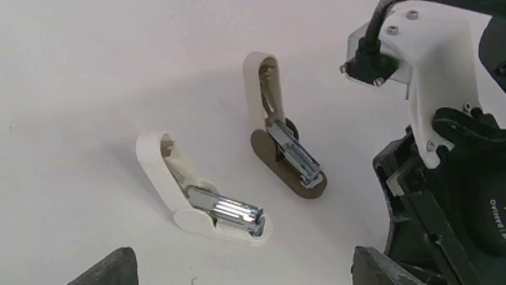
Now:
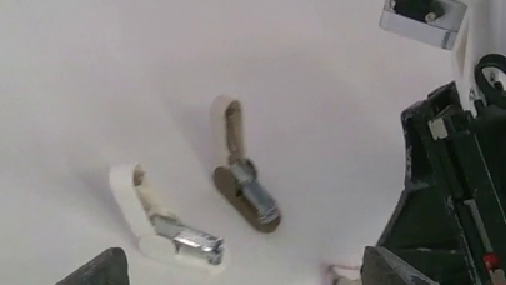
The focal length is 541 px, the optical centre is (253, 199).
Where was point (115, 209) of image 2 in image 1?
[146, 182]
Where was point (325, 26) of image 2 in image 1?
out of view
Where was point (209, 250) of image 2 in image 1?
[250, 221]
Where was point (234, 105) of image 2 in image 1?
[268, 62]
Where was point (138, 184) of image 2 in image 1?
[167, 154]
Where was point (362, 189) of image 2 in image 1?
hidden
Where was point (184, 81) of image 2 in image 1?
[216, 40]
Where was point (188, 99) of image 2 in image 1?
[221, 59]
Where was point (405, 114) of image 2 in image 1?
moved
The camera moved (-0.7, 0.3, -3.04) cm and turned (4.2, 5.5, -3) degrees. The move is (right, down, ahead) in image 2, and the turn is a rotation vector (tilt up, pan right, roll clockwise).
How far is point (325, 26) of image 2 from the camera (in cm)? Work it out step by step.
Match in image 1: out of view, so can't triangulate
Depth by eye ≈ 66.4 cm
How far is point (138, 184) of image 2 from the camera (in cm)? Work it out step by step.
Match in image 1: (167, 154)
Lens distortion: small
With the camera's turn undone = (167, 154) rotated by (-4.2, -5.5, 3) degrees = (115, 187)
Parallax in x = 115 − 138 = -23 px
Pixels from centre = 115 − 253 = -138 px
Depth = (focal length × move right − pixels from centre × move ahead) ÷ parallax = (541 × (-0.7) − (-138) × (-3.04)) ÷ (-23) = (-378.7 − 419.52) ÷ (-23) = -798.22 ÷ (-23) = 34.7 cm
